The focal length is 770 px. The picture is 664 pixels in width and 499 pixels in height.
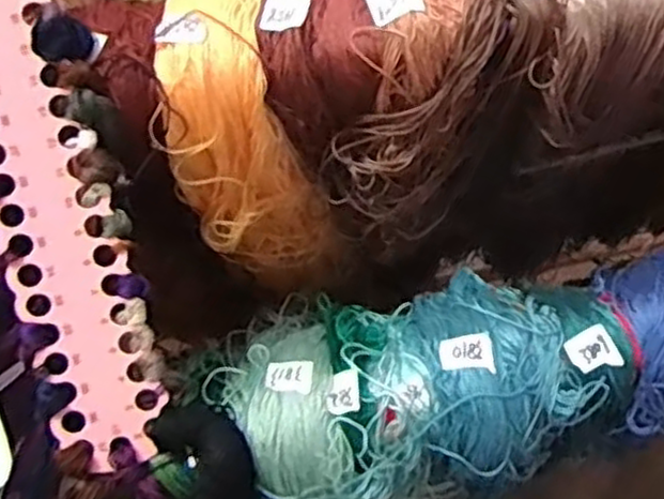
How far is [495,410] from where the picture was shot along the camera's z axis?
1.356ft

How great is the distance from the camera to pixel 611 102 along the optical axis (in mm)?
469

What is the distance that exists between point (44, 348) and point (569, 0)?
1.088 feet

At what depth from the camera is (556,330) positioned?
1.390 ft

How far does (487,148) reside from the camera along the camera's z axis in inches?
19.11

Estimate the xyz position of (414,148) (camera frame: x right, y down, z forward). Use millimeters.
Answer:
(49, -60, 449)

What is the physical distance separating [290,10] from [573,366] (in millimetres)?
247

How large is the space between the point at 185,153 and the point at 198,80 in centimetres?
4.5

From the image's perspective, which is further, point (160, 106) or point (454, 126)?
point (454, 126)

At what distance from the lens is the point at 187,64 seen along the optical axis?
40.3 cm

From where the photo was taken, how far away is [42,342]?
0.423 metres

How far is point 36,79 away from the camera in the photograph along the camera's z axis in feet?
1.325

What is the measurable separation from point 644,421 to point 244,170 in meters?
0.272

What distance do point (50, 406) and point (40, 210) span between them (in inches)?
3.97

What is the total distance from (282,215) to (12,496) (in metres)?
0.215

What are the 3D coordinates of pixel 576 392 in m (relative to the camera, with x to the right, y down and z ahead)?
(0.135, 0.078, 0.418)

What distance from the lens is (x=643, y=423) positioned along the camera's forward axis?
0.436 metres

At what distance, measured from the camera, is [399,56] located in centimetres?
40.7

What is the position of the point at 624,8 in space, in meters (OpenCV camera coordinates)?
(0.161, -0.133, 0.399)
